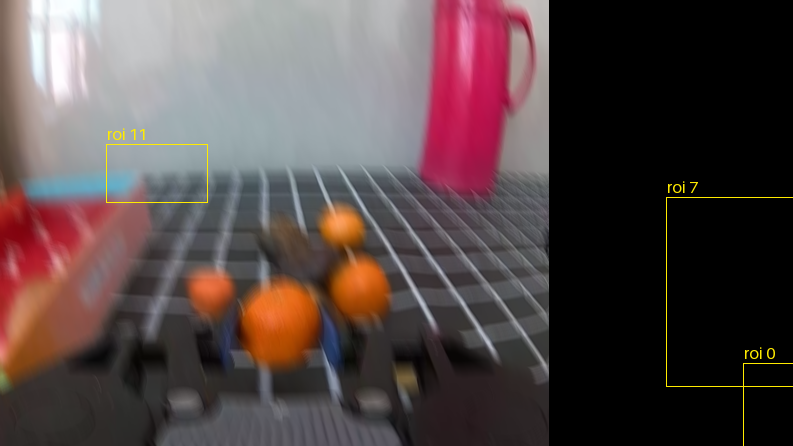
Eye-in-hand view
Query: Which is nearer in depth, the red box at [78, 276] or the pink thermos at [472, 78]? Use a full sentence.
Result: In the comparison between the red box at [78, 276] and the pink thermos at [472, 78], the closer to the camera is the red box.
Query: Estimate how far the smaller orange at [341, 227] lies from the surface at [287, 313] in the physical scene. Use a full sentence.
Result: The surface at [287, 313] and the smaller orange at [341, 227] sit about 17.4 cm from each other.
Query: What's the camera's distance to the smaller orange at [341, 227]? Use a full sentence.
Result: Along the camera's viewing axis, the smaller orange at [341, 227] is 28.1 cm out.
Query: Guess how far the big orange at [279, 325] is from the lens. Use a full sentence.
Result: Measured from the camera, the big orange at [279, 325] is 11.7 cm away.
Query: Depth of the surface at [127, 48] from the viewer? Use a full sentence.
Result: The distance from the camera to the surface at [127, 48] is 42.2 cm.
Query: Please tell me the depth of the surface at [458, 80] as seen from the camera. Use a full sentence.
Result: From the look of it, the surface at [458, 80] is 37.7 cm from the camera.
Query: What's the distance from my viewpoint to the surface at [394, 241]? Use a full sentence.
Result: In this image, the depth of the surface at [394, 241] is roughly 30.8 cm.
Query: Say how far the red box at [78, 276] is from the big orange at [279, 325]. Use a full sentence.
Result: From the red box at [78, 276] to the big orange at [279, 325] it is 13.9 cm.
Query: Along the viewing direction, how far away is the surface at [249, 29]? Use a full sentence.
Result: The surface at [249, 29] lies at roughly 42.5 cm from the camera.
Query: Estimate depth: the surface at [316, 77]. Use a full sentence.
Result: The distance between the camera and the surface at [316, 77] comes out to 46.2 cm.
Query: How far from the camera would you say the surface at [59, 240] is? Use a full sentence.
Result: In camera coordinates, the surface at [59, 240] has a depth of 30.0 cm.
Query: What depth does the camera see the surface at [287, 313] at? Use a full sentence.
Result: The distance between the camera and the surface at [287, 313] comes out to 11.9 cm.
